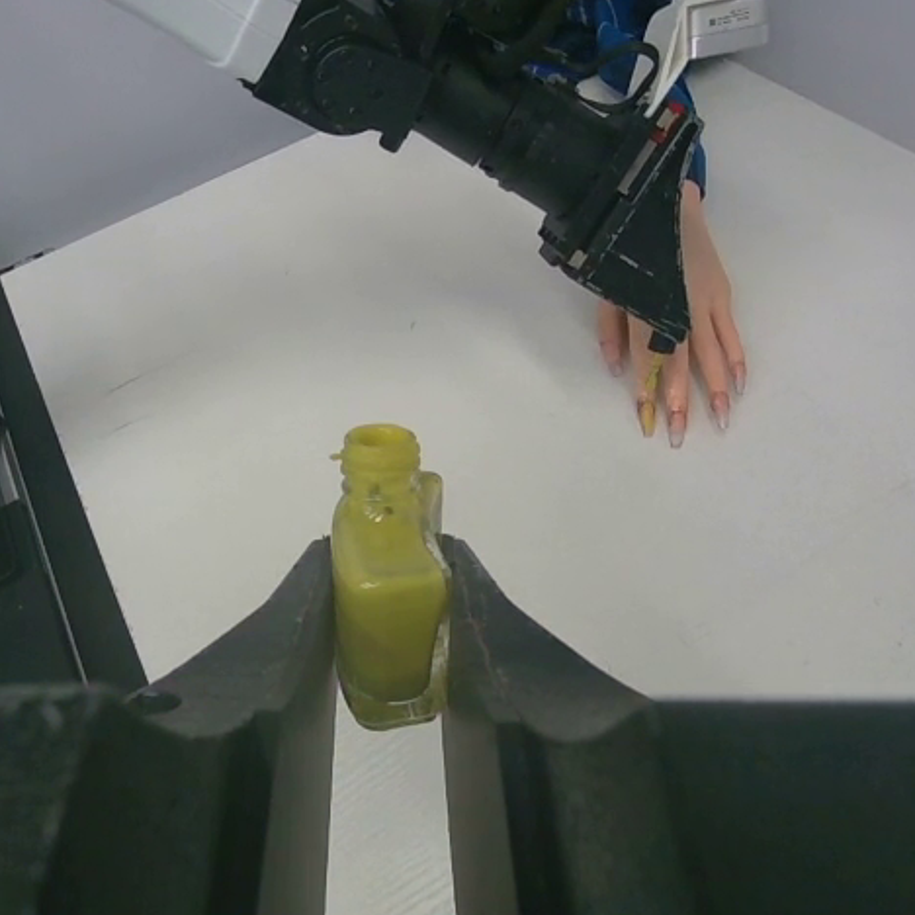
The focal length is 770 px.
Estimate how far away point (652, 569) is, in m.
0.44
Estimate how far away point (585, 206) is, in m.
0.40
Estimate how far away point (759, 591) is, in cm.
42.4
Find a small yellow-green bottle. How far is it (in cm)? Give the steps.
Position in the image: (392, 577)
Edges: (391, 427), (391, 726)
Span in pixels = 726 - 427 = 299 px
Actual span ≈ 4.7 cm
Depth = focal length · actual span / span in pixels = 770 · 4.7 / 299 = 12.1 cm
